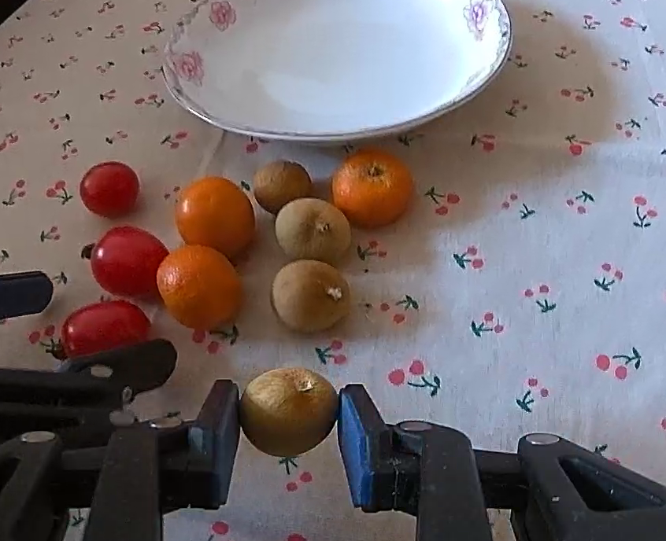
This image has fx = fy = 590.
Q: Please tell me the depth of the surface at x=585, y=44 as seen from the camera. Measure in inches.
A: 12in
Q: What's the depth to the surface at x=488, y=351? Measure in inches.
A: 8in
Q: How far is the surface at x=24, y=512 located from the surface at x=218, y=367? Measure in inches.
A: 6in
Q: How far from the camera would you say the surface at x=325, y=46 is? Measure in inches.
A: 13in
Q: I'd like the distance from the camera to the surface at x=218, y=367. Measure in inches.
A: 9in
